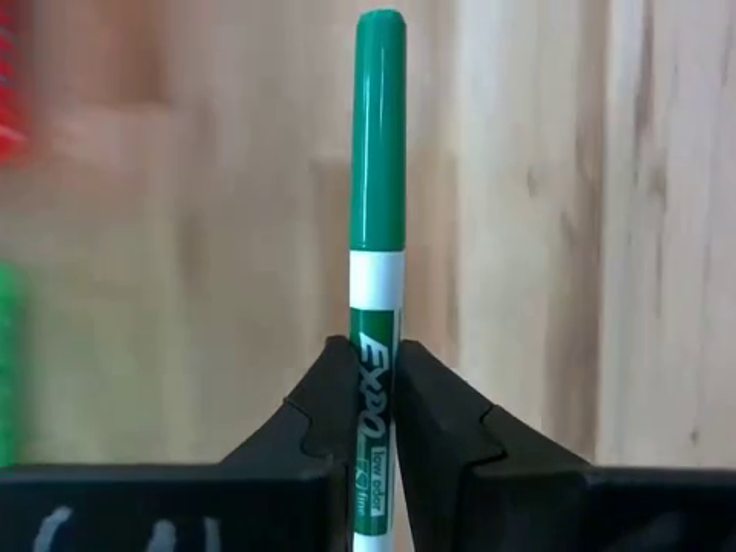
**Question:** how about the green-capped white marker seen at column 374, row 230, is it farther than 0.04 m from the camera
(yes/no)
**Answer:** Yes.

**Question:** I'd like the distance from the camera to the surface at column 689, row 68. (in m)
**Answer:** Approx. 0.141 m.

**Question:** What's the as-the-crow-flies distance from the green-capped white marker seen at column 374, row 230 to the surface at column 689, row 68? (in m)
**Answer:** Approx. 0.112 m.

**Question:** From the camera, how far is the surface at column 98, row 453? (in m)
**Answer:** Approx. 0.148 m.

